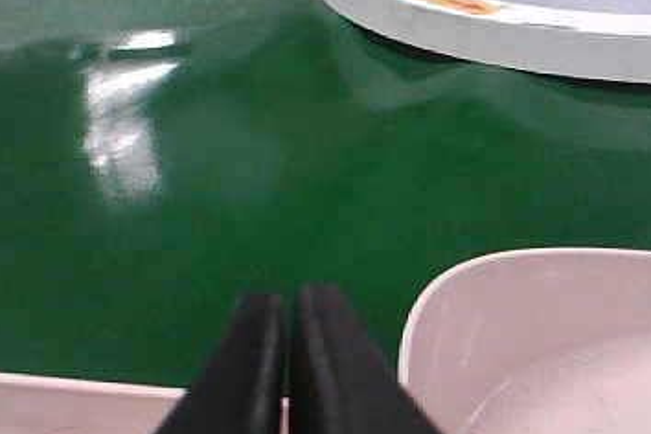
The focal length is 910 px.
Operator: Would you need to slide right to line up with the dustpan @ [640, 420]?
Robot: yes
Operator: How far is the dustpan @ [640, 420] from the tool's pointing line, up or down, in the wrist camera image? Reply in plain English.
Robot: Moving 14.0 cm down aligns it.
